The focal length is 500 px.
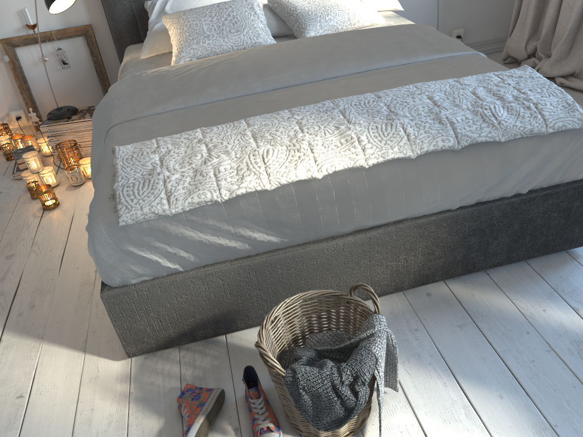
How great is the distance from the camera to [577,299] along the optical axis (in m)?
1.65

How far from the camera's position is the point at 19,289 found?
2026mm

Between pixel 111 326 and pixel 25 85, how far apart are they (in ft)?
6.71

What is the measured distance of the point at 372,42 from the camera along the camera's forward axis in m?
2.17

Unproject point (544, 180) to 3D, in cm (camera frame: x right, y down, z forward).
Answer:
(80, -15, 160)

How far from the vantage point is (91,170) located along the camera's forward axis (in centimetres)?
204

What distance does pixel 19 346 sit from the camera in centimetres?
176

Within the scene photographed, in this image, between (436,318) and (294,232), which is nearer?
(294,232)

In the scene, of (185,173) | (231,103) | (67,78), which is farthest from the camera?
(67,78)

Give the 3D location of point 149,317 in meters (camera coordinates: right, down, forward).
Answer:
(-0.43, 0.27, 1.54)

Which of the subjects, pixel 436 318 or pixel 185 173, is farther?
pixel 436 318

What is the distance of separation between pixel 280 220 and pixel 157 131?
666mm

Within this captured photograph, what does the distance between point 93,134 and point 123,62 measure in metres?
0.69

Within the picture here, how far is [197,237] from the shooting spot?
141cm

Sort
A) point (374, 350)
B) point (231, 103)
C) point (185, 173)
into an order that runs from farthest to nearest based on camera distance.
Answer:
1. point (231, 103)
2. point (185, 173)
3. point (374, 350)

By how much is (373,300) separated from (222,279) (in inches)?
18.7

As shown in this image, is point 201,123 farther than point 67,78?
No

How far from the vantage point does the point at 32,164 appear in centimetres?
262

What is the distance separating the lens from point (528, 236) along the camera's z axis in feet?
5.62

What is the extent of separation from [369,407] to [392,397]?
0.26 ft

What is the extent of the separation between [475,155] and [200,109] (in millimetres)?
1013

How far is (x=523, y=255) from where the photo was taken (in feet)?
5.76

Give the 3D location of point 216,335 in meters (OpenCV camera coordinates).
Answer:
(-0.24, 0.35, 1.64)
